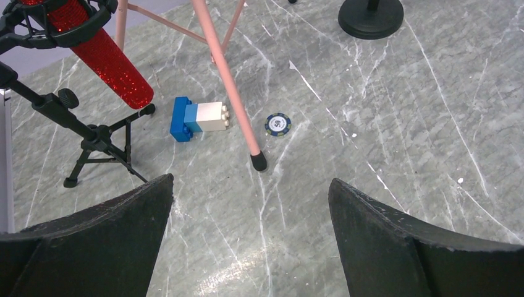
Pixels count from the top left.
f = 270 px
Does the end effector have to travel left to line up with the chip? Nope.
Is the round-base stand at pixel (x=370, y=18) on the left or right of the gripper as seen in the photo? Right.
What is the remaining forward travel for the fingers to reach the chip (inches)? 8.1 in.
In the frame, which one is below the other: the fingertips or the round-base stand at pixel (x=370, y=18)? The fingertips.
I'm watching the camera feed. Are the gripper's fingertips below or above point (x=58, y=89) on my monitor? Below.
